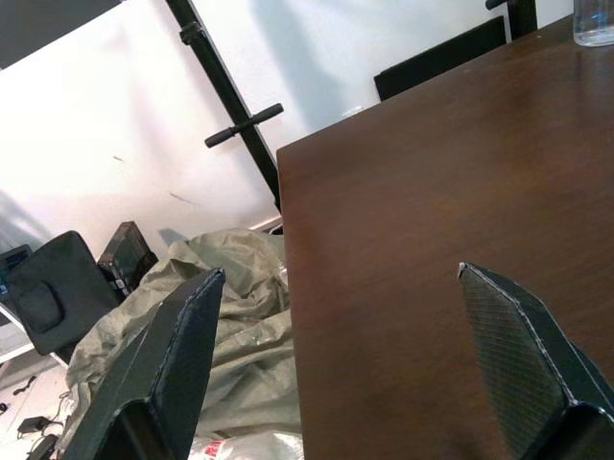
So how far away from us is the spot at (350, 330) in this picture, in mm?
251 mm

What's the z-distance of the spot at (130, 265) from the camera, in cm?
128.7 cm

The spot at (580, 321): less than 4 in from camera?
nope

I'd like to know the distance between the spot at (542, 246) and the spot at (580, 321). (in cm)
5.8 cm

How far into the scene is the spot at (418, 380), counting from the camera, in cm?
20.3 cm

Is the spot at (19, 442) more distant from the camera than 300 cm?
nope

